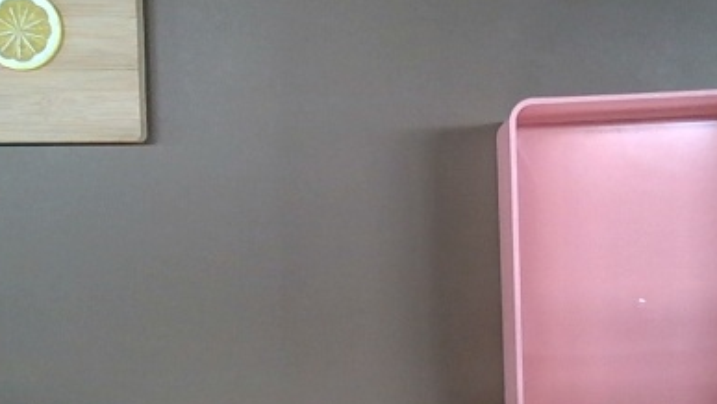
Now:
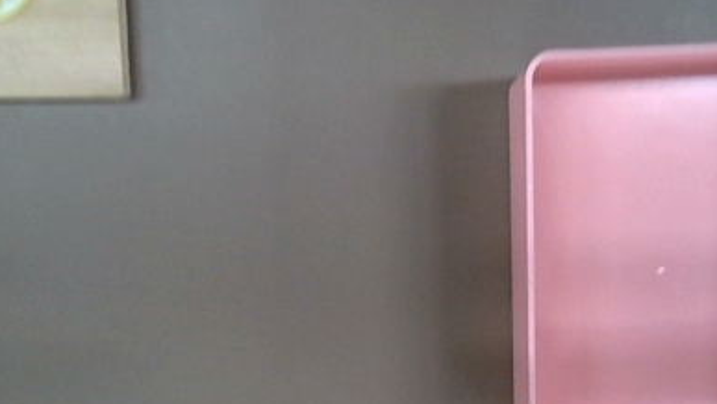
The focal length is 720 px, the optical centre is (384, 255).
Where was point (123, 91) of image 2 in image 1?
[140, 136]
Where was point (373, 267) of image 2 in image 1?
[371, 299]
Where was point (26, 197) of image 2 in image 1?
[48, 233]
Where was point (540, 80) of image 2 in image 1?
[523, 125]
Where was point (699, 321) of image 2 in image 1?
[679, 349]
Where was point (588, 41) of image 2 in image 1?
[568, 90]
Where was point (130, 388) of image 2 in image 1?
out of view
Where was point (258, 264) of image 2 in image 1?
[263, 296]
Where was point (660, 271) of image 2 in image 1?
[641, 302]
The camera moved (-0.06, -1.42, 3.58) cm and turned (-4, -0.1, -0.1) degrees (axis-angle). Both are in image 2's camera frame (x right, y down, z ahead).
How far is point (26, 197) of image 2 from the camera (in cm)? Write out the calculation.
Same point in image 1: (48, 233)
Lens distortion: small
Corrected for the turn = (48, 233) rotated by (4, 0.1, 0.1) degrees = (48, 182)
Shift in x = 48 - 26 = 22 px
Pixels from centre = 48 - 384 = -336 px
Depth = (focal length * move right - pixels from centre * move ahead) / shift = (720 * (-0.06) - (-336) * 3.58) / 22 = (-43.2 - (-1202.88)) / 22 = 1159.68 / 22 = 52.7 cm
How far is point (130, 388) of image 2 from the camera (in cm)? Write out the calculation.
Same point in image 1: out of view, so can't triangulate
Depth: about 55.4 cm
